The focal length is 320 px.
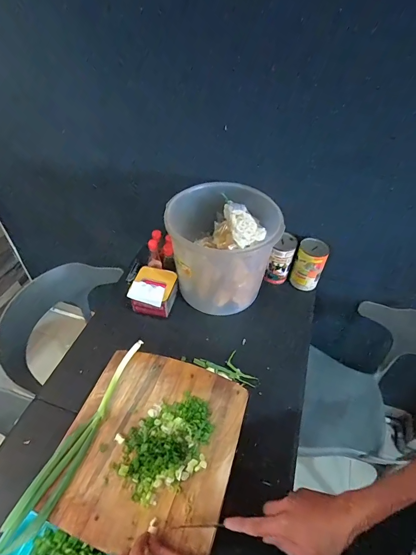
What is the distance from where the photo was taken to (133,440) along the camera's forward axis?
53.6 centimetres

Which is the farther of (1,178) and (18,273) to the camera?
(18,273)

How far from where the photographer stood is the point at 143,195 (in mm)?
1179

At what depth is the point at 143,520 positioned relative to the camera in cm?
47.2

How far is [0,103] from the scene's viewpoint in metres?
1.021

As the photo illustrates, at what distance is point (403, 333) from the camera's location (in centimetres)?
103.8

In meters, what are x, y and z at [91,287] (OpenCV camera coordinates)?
(-0.411, 0.034, 1.130)

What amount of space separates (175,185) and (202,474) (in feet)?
2.730

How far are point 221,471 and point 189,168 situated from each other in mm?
765

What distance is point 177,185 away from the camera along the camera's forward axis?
3.471 feet

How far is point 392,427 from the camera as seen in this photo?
1413 mm

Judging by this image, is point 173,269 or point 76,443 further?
point 173,269

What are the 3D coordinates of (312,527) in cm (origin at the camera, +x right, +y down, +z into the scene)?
(13.6, 32.6, 42.0)

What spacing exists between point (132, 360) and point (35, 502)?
0.258 meters

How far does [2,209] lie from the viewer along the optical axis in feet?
4.496

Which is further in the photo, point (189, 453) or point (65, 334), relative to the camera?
point (65, 334)

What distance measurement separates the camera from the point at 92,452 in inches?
20.78

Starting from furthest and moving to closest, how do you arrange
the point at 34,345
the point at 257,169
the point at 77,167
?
the point at 34,345
the point at 77,167
the point at 257,169

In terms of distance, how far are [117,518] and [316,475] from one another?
1.059 metres

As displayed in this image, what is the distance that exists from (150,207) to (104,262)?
44.9 centimetres

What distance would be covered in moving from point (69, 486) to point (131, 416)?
0.431ft

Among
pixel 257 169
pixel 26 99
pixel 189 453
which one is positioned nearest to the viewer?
pixel 189 453

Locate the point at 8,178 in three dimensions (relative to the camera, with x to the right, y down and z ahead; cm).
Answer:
(-78.4, -39.0, 126.3)
